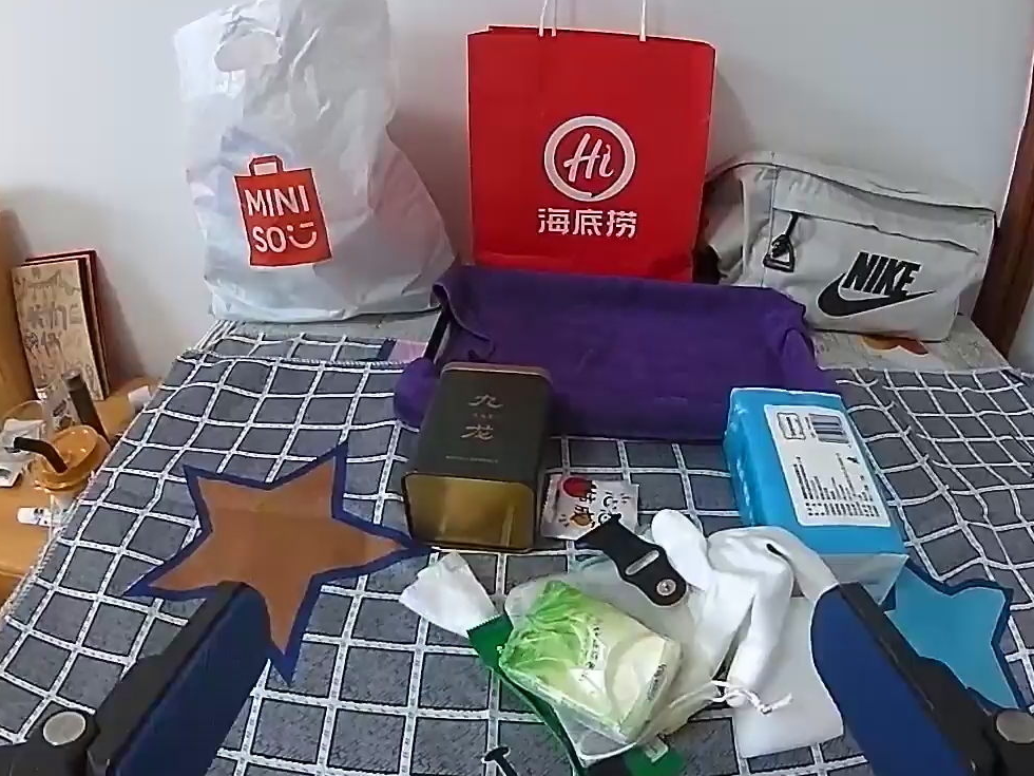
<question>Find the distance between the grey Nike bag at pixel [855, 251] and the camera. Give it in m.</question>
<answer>0.604 m</answer>
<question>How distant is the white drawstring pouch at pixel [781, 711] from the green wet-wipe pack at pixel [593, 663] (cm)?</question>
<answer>10.0 cm</answer>
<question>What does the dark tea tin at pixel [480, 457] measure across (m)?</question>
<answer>0.076 m</answer>
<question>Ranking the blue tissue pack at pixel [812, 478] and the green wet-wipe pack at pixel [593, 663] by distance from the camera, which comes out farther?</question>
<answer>the blue tissue pack</answer>
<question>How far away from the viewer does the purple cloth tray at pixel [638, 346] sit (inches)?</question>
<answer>23.4 in</answer>
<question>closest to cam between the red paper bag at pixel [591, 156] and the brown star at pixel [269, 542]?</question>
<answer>the brown star</answer>
